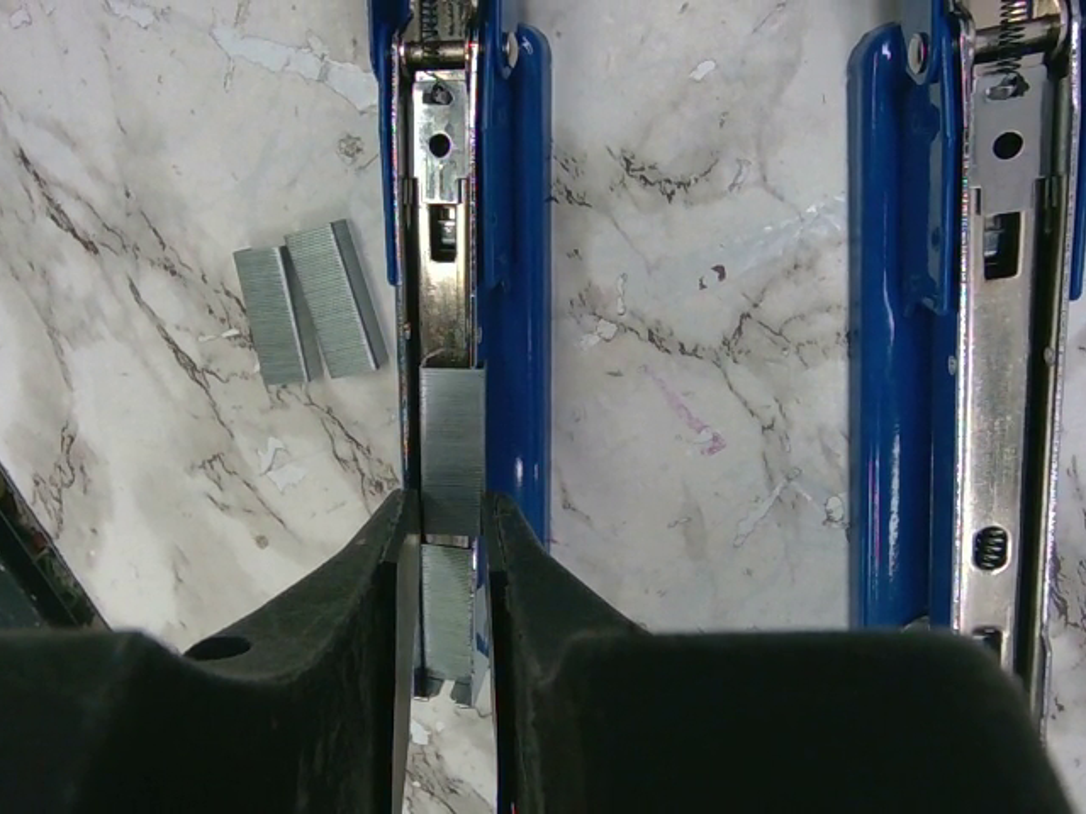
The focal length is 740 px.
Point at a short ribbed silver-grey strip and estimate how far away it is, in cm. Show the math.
Position in the image: (321, 246)
Endpoints: (315, 230), (361, 372)
Span in pixels = sqrt((361 - 315)^2 + (372 - 230)^2) = 149 px
Physical span: about 3.4 cm
Distance = focal length * physical span / span in pixels = 740 * 3.4 / 149 = 16.9 cm
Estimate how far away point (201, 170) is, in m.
0.17
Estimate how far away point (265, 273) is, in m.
0.17
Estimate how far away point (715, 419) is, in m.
0.17
